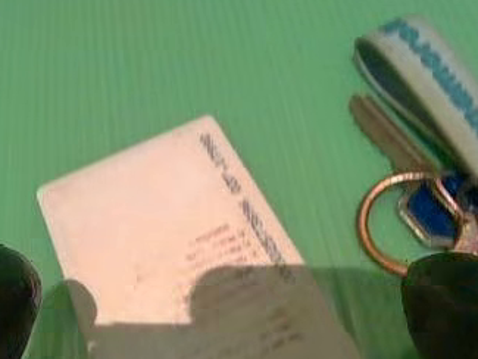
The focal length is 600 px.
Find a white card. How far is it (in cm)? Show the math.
Location: (206, 321)
Opposite edges: (87, 348), (297, 253)
Size in the image = √((297 − 87)² + (348 − 253)²) = 230 px
Real size ≈ 4.5 cm
Depth = focal length × real size / size in the image = 600 × 4.5 / 230 = 11.7 cm
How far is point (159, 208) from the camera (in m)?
0.130
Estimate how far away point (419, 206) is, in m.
0.122
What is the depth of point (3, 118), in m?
0.155
